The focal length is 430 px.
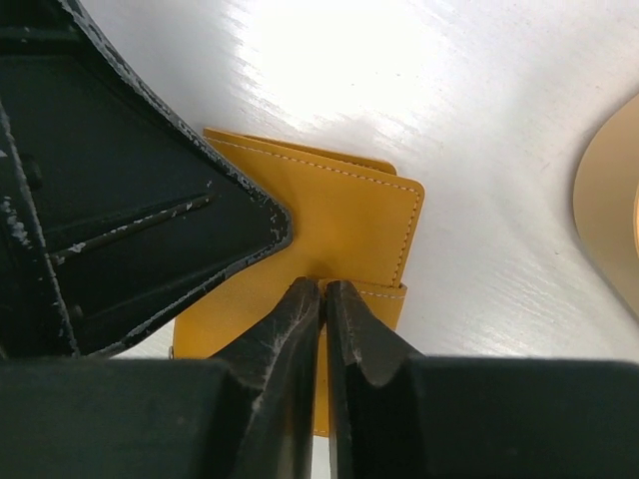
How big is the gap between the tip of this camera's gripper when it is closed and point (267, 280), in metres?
0.02

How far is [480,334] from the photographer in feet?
0.57

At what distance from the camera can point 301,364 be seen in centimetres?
9.5

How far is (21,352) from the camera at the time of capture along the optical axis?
7.3 centimetres

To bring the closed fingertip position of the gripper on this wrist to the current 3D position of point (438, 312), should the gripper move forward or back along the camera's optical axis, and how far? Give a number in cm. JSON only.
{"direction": "forward", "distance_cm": 2.3}

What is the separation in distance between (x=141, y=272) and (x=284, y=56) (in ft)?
0.31

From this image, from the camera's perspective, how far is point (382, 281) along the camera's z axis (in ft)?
0.51

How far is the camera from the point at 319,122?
0.513 feet

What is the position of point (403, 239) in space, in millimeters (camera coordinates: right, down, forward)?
(30, 0, 153)

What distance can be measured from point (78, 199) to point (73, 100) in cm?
1.9

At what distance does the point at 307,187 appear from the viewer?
14.7cm

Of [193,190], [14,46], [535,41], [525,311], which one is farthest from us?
[525,311]

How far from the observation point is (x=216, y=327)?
0.535ft

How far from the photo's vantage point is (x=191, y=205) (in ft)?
0.36

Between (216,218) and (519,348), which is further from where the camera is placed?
(519,348)

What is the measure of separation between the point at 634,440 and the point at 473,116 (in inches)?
5.58

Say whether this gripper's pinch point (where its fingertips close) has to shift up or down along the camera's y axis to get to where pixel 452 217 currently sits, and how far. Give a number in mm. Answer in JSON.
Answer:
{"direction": "up", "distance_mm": 26}

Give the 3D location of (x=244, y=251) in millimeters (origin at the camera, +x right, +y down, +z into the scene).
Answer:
(-22, 4, 128)

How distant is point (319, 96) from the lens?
15.4 cm

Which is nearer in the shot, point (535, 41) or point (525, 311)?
point (535, 41)

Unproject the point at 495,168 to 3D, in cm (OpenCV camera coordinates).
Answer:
(6.6, -2.7, 15.8)

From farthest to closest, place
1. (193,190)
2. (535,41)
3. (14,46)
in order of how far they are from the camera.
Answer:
(535,41) → (193,190) → (14,46)

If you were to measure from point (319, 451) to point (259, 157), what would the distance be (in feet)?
0.43

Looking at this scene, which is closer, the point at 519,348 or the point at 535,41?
the point at 535,41

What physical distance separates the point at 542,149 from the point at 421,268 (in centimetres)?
6.3

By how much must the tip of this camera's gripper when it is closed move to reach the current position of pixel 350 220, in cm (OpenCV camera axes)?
(1.0, -2.4, 0.1)

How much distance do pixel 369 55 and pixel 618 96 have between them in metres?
0.09
